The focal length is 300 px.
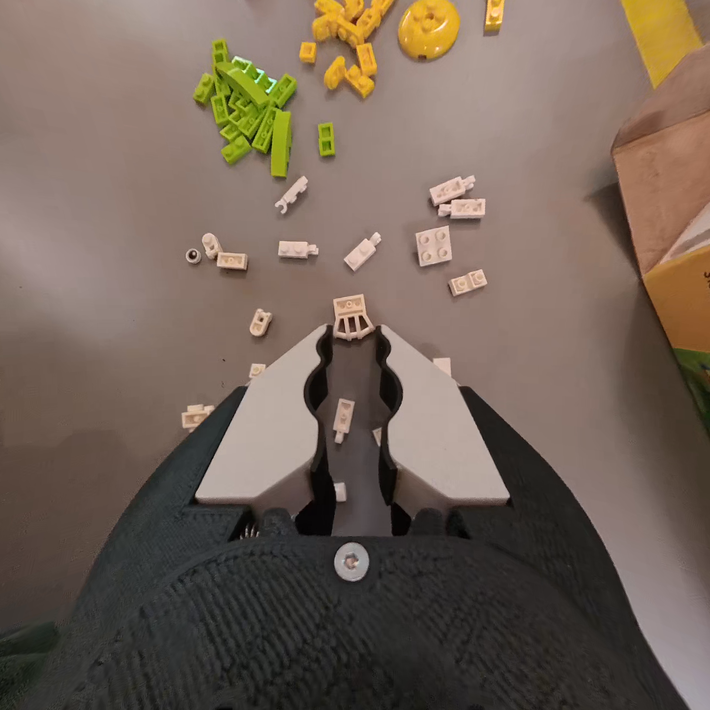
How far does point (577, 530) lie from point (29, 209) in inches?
12.30

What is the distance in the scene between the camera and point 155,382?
17.3 centimetres

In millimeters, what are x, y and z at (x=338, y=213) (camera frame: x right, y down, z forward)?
(-9, -77, 162)

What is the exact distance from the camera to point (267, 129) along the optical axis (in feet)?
0.549

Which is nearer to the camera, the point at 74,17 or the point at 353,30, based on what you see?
the point at 353,30

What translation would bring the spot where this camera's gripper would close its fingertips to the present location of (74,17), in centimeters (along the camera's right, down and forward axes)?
(-18.2, -20.5, 4.0)

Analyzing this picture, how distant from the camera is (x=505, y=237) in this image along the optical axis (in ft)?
0.489

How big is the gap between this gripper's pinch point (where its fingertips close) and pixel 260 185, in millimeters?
100

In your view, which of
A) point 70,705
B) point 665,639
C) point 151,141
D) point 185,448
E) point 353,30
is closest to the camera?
point 70,705

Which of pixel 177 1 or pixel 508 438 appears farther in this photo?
pixel 177 1

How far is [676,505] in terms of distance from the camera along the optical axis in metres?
0.133

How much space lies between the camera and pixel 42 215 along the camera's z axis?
190mm

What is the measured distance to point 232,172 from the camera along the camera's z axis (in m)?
0.172

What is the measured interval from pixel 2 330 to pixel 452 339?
0.277m

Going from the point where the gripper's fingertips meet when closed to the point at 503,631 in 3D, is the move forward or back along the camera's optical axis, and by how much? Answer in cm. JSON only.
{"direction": "back", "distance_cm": 11.1}

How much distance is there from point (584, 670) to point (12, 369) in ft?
0.946

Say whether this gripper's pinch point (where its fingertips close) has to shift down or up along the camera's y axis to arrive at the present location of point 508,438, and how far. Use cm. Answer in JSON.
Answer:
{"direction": "down", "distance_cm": 3.5}

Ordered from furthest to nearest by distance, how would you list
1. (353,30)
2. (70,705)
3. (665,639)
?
(353,30), (665,639), (70,705)

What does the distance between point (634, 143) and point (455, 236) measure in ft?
0.265

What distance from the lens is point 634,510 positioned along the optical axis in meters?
0.135

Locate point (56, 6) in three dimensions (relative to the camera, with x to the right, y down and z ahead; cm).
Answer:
(-19.7, -22.9, 19.6)

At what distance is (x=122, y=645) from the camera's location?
42 millimetres

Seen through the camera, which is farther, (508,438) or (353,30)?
(353,30)

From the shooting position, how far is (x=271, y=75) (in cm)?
17.2

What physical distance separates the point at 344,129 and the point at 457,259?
0.096 metres

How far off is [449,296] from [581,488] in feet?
0.359

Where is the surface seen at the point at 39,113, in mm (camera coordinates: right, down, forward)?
(-205, -157, 194)
